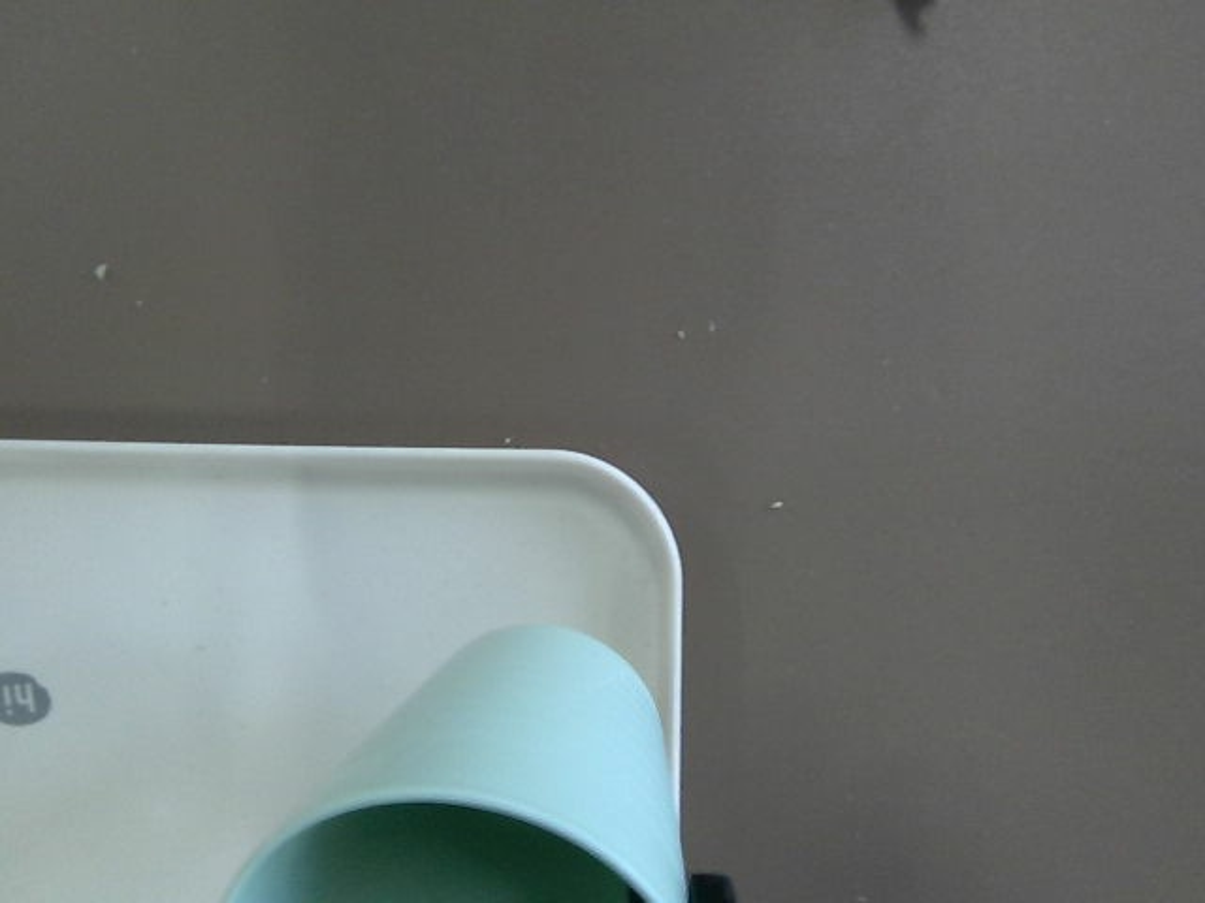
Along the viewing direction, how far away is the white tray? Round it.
Approx. 0.25 m.
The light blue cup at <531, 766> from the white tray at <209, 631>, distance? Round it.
Approx. 0.14 m.
